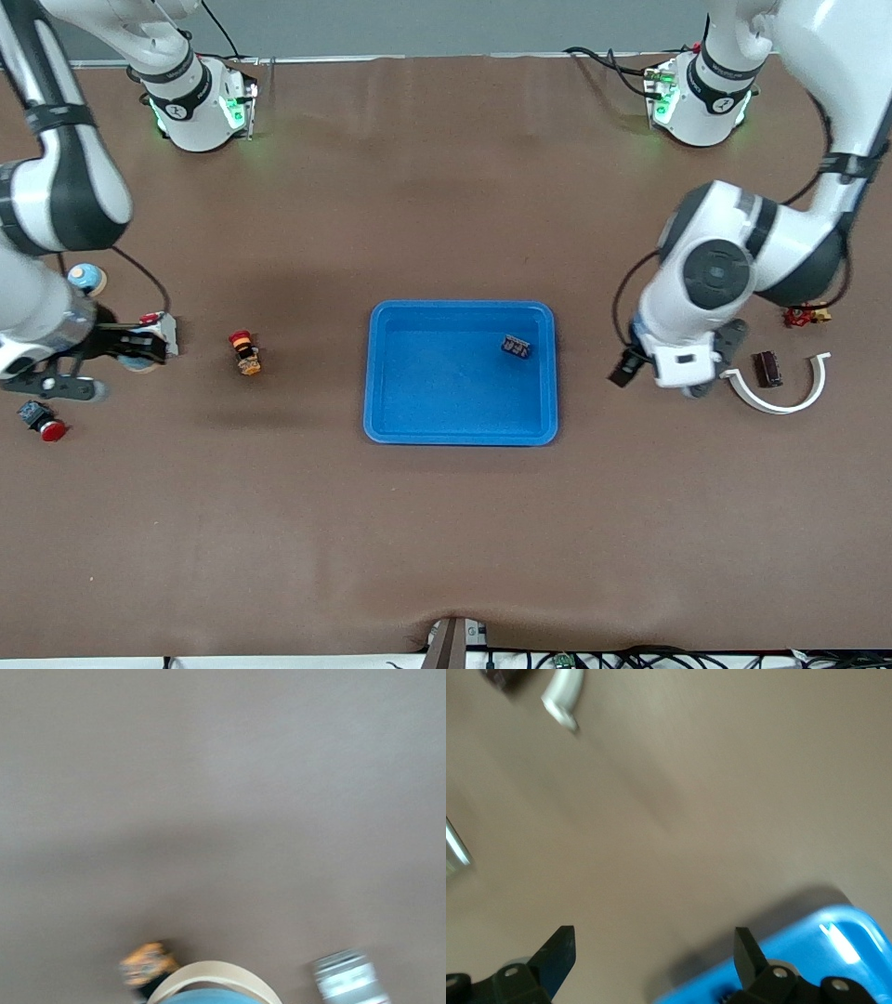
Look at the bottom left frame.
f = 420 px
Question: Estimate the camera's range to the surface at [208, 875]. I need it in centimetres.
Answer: The camera is 35.5 cm from the surface at [208, 875].

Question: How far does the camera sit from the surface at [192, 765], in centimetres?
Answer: Approximately 34.6 cm.

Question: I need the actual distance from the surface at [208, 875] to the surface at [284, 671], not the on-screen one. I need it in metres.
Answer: ~0.173 m

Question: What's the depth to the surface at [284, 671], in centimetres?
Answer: It's about 33.4 cm away.

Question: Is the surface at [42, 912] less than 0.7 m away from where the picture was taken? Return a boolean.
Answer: True

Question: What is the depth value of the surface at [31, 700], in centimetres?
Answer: Around 34.7 cm.

